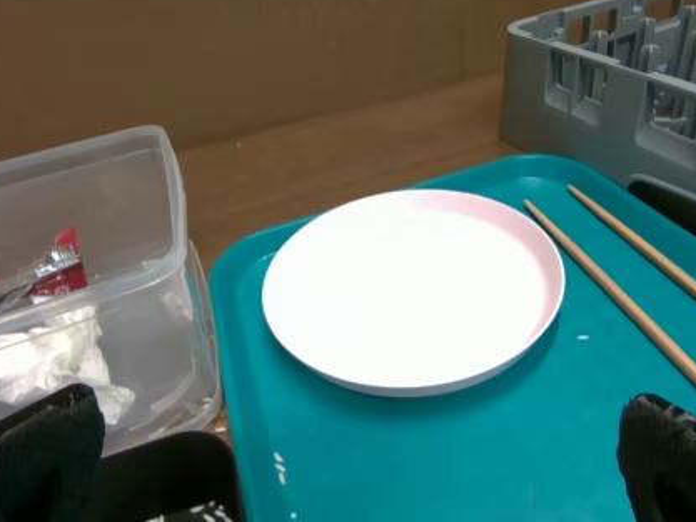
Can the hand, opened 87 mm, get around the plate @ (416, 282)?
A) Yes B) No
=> B)
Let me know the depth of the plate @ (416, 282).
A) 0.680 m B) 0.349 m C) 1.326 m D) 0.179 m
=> B)
